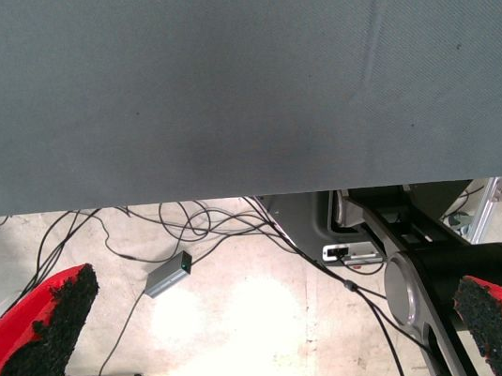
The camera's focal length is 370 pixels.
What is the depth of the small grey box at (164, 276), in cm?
152.0
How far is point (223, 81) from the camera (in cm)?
19.5
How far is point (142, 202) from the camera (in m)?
0.236
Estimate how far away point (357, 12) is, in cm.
17.9
